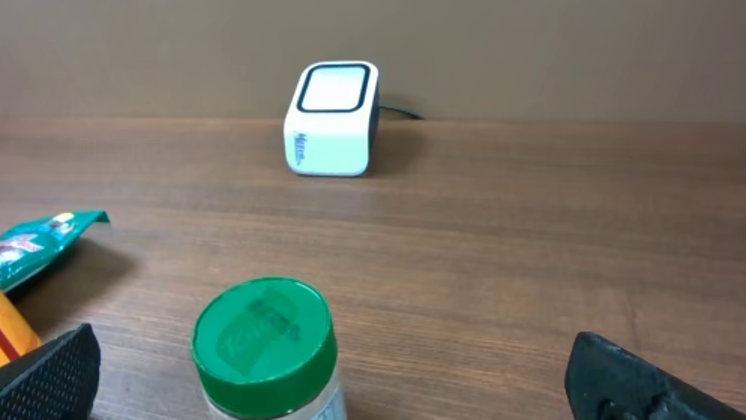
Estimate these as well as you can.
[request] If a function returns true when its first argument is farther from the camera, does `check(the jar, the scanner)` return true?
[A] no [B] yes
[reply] A
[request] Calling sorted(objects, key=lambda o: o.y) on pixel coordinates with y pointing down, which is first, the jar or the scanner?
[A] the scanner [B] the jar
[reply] A
